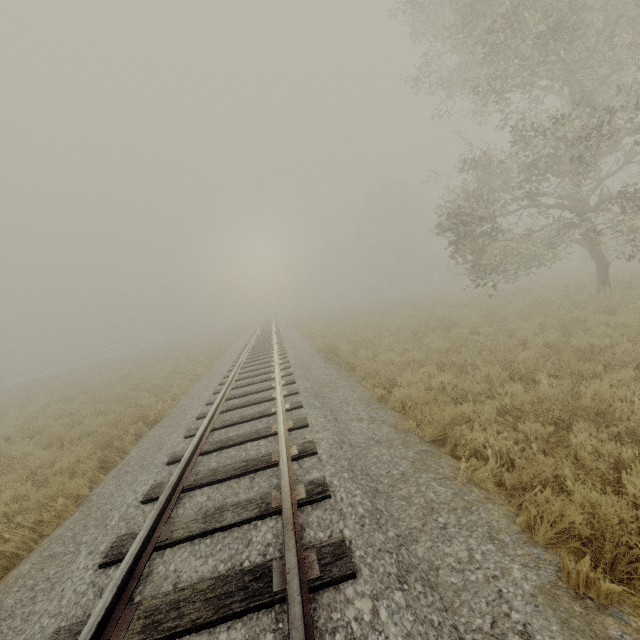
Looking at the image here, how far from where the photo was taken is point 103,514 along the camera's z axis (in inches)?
183

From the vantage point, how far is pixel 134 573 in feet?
9.95

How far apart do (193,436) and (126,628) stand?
13.7ft

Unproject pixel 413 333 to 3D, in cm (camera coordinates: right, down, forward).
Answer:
(402, 58, 1377)

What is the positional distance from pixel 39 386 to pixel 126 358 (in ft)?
34.3

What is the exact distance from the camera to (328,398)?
7570 mm

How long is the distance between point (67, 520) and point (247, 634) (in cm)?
417

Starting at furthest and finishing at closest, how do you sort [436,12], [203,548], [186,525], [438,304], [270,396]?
[438,304] → [436,12] → [270,396] → [186,525] → [203,548]

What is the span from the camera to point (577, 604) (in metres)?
2.25

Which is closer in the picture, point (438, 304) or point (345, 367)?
point (345, 367)

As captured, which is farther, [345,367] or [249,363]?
[249,363]

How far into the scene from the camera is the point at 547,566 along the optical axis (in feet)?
8.46

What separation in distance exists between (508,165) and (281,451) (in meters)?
15.7

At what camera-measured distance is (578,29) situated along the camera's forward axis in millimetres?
8648

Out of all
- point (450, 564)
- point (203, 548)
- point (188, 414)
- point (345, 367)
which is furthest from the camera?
point (345, 367)

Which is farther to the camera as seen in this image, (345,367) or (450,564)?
(345,367)

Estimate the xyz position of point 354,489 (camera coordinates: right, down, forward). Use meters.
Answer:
(0.41, 2.00, 3.77)

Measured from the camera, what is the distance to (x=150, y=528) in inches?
136

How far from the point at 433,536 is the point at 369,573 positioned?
2.57ft

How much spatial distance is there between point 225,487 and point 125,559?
144 centimetres

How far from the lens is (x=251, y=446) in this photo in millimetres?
5480

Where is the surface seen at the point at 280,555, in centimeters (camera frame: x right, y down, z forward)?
(-36, 214, 291)

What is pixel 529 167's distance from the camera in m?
11.9
